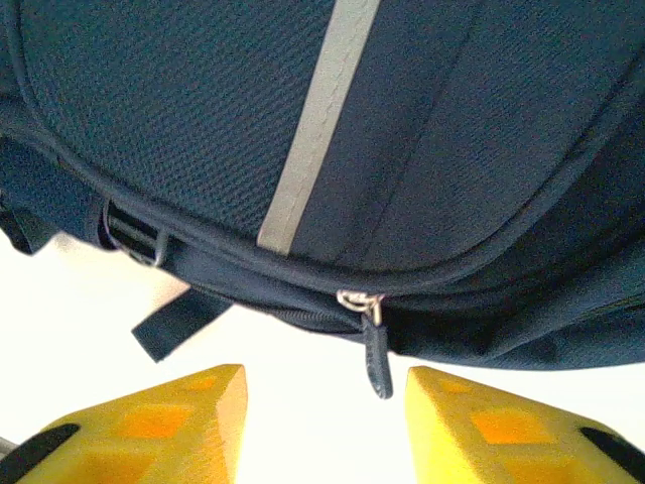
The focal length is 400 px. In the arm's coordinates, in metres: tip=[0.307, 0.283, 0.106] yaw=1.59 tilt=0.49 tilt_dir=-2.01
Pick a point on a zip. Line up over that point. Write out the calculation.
Zip: pixel (375, 315)
Where the gripper would land: (365, 334)
Gap right in the image ≈ 0.002 m
Gap up in the image ≈ 0.007 m
Image right, in the arm's axes = (cos(yaw), sin(yaw)) = (cos(1.59), sin(1.59)) = (-0.019, 1.000)
Image up, in the arm's axes = (-sin(yaw), cos(yaw)) = (-1.000, -0.019)
Move = gap right * image right + gap up * image up = 0.002 * (-0.019, 1.000) + 0.007 * (-1.000, -0.019) = (-0.007, 0.002) m
Goal = tip + move = (0.307, 0.283) + (-0.007, 0.002) = (0.300, 0.285) m
Distance to move = sqrt((-0.007)^2 + 0.002^2) = 0.007 m
Lined up to begin with (within 0.02 m)? 0.007 < 0.02, so yes
